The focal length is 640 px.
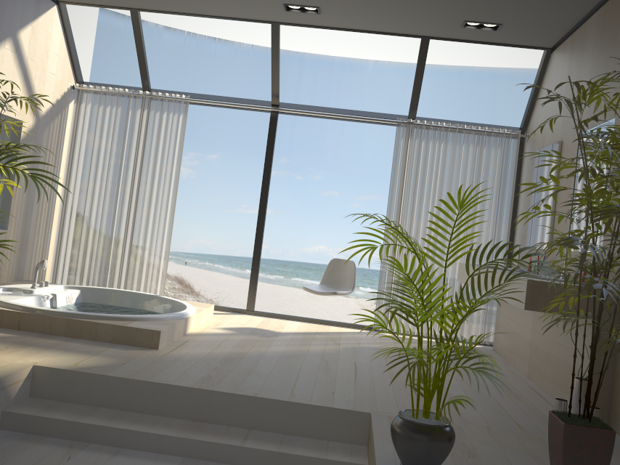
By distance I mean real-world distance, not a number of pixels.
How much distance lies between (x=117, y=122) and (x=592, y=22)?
14.5ft

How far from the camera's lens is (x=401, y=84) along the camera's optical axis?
650 inches

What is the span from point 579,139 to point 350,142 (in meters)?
14.2

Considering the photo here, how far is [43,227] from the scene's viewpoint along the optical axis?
6278 mm

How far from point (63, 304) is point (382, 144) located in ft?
39.7

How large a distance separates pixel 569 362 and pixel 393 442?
6.26 ft

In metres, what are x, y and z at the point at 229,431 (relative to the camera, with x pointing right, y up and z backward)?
(-0.42, -1.02, -3.35)

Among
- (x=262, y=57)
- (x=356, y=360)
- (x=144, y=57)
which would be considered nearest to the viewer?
(x=356, y=360)

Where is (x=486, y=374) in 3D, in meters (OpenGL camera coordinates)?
(0.68, -0.55, -2.52)

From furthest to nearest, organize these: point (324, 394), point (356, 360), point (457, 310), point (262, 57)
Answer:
1. point (262, 57)
2. point (356, 360)
3. point (324, 394)
4. point (457, 310)

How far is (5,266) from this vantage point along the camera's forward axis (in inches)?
223

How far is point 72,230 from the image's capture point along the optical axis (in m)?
6.49

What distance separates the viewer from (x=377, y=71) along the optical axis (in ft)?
54.5

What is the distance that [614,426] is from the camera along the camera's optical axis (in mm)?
3620

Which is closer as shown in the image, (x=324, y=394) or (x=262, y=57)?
(x=324, y=394)

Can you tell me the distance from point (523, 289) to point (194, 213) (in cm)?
1322

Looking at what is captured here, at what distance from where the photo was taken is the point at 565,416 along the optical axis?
2.69 m

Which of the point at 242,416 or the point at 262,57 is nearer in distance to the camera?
the point at 242,416

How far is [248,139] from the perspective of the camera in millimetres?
16560

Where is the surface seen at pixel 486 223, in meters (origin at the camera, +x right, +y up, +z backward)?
(1.70, 0.09, -6.22)

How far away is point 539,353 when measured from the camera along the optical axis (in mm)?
4656

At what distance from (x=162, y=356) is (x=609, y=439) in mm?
2612

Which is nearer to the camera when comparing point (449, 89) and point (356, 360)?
point (356, 360)
